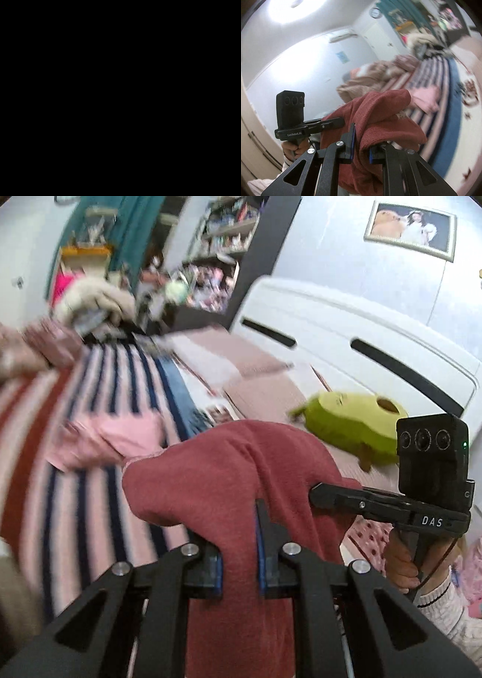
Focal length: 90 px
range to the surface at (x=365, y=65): 1.3 metres
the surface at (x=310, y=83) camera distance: 2.1 metres
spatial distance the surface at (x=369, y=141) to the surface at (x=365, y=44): 3.8 metres
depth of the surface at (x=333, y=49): 2.4 metres
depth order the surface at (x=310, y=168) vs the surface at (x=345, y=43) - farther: The surface at (x=345, y=43)
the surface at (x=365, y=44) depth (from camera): 3.1 metres
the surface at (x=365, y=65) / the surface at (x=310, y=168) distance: 1.4 metres
